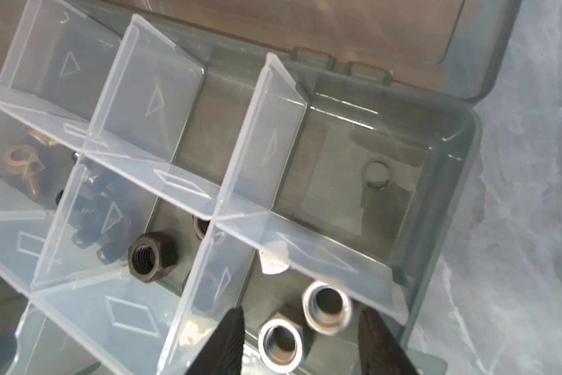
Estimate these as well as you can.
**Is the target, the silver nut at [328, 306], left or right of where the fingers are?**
Looks like right.

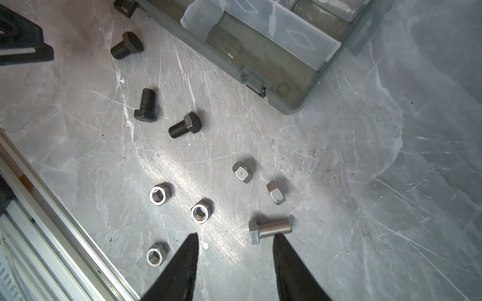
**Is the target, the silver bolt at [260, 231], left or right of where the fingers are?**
Looks like right.

